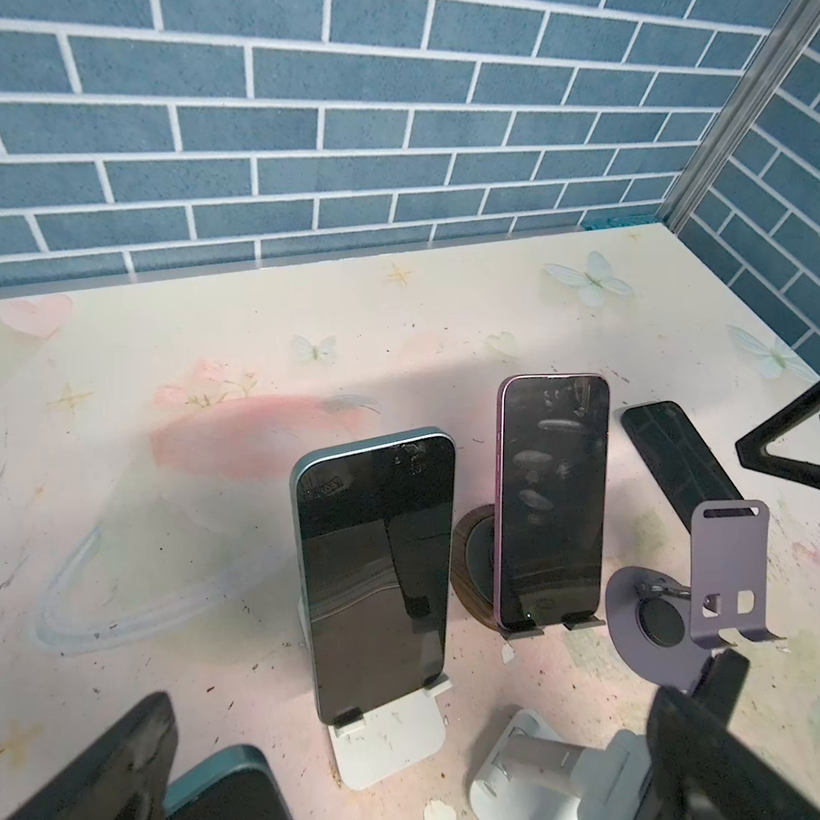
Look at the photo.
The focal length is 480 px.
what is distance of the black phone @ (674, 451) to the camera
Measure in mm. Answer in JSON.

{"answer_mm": 449}

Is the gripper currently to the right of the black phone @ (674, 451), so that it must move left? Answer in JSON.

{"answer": false}

